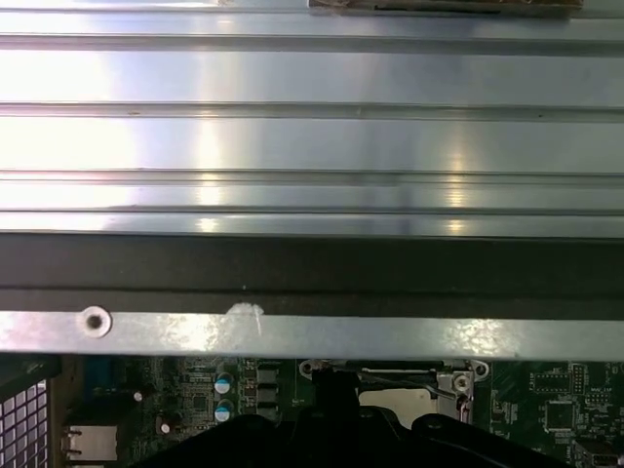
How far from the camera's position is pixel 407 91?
0.758 feet

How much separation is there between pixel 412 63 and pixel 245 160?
0.116m

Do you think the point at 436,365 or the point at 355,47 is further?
the point at 355,47

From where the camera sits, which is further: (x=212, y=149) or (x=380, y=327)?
(x=212, y=149)

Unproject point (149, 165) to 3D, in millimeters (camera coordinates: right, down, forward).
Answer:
(-98, -44, 231)

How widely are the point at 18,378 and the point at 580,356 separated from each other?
0.630 feet

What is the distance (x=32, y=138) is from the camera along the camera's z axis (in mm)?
226

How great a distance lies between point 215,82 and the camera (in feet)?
0.752

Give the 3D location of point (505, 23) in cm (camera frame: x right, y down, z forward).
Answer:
(11.7, -12.9, 22.9)

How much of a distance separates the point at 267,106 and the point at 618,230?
0.224 m

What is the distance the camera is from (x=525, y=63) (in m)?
0.231

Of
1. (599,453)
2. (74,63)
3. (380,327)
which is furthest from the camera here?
(74,63)

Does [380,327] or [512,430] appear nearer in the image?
[380,327]

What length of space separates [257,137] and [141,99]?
0.236 feet

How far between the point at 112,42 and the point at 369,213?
0.181 metres

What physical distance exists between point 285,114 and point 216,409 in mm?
172

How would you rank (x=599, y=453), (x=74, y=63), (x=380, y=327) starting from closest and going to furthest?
1. (x=380, y=327)
2. (x=599, y=453)
3. (x=74, y=63)

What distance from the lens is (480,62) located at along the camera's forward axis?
231 millimetres

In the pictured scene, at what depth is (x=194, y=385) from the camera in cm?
21.2

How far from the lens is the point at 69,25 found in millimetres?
222

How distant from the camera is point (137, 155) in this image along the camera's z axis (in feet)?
0.759

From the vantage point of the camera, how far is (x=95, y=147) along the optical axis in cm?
23.0

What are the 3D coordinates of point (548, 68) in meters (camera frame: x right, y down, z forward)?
(0.144, -0.103, 0.231)
